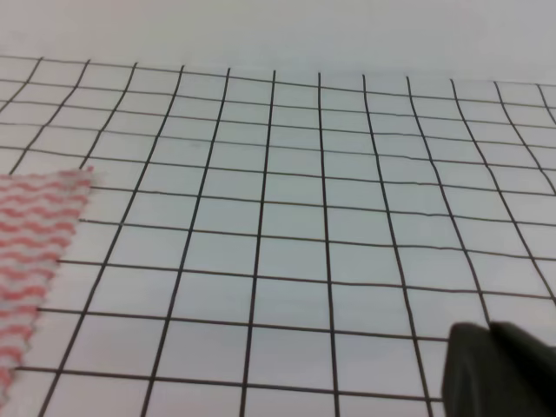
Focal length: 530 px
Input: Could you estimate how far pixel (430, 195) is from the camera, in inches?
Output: Approx. 16.4 inches.
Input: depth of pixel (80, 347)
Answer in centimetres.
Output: Approx. 28.8 centimetres.
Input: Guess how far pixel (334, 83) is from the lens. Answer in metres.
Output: Approx. 0.545 metres.
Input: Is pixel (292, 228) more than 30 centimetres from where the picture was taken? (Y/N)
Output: Y.
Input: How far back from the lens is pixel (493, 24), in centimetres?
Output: Approx. 52.6 centimetres.
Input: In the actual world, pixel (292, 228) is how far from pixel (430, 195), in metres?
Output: Approx. 0.120 metres.
